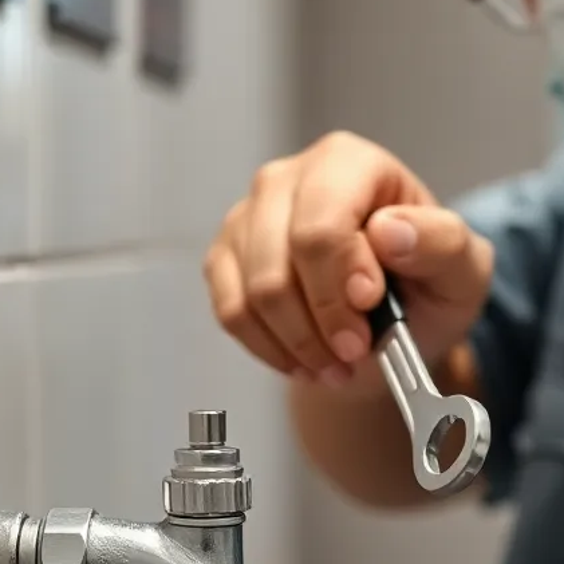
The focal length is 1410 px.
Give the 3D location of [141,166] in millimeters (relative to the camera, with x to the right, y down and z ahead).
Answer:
(-100, -83, 1024)

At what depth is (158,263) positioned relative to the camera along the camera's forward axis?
1.08m

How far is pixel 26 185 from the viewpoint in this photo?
28.7 inches

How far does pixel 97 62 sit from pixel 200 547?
0.43m

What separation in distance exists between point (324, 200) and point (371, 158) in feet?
0.16

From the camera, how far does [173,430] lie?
1120mm

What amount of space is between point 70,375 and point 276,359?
18cm

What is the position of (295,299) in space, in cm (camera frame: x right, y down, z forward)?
(1, 1, 64)

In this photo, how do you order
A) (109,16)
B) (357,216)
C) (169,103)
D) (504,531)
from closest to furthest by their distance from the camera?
(357,216) → (109,16) → (169,103) → (504,531)

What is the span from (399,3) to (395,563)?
31.8 inches

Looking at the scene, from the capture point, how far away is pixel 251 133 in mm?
1599

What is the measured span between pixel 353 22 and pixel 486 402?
114cm

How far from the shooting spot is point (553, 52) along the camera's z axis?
847 millimetres

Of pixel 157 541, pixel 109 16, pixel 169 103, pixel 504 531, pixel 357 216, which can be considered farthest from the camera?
pixel 504 531

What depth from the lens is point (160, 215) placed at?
1091 mm

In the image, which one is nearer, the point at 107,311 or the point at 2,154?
the point at 2,154

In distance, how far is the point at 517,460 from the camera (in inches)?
41.3

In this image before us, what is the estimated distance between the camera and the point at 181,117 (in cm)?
117

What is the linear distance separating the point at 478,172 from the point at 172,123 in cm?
94

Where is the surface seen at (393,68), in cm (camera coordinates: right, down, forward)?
(16, -31, 203)

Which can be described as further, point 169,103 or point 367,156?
point 169,103

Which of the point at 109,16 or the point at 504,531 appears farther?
the point at 504,531

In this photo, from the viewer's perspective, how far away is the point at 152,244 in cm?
106
